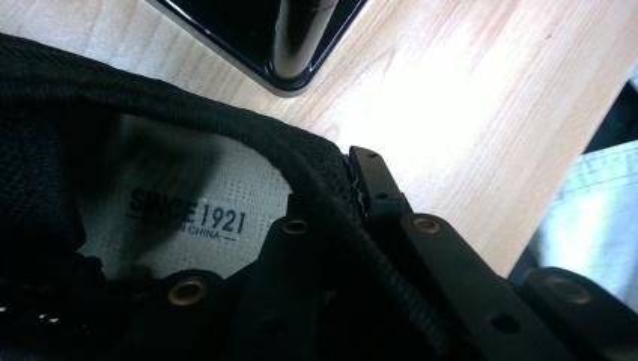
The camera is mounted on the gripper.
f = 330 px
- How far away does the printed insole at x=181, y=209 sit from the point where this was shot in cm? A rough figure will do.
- About 14 centimeters
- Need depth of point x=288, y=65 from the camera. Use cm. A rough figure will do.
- About 13 centimeters
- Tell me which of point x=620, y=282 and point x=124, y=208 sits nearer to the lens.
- Point x=124, y=208
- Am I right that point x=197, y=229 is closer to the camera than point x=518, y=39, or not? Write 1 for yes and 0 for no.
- 1
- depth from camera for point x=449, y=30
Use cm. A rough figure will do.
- About 17 centimeters
